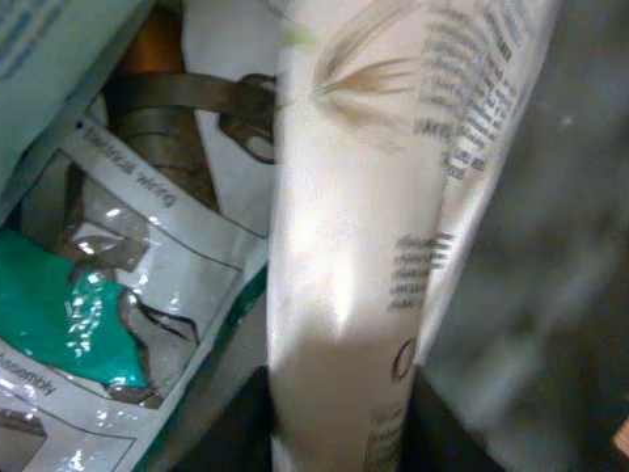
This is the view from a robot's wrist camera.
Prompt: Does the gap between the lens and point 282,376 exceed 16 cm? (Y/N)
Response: N

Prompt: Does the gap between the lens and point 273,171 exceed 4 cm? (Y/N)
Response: Y

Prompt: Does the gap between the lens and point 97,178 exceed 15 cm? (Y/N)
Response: N

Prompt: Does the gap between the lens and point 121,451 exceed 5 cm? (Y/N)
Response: Y

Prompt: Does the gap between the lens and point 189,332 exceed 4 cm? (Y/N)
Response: Y

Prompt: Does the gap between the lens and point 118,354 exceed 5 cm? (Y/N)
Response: Y

